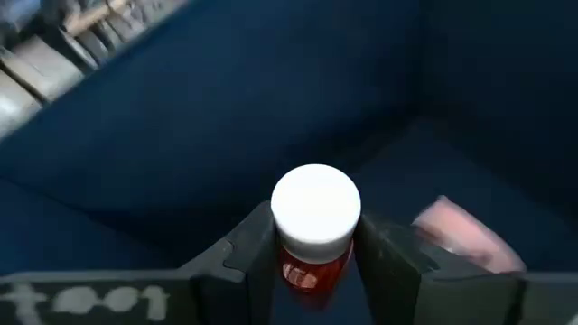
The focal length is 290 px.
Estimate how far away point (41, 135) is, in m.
0.191
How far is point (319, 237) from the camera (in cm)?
9.0
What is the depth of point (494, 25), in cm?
24.3
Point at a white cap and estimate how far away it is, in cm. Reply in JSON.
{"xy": [316, 199], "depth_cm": 9.8}
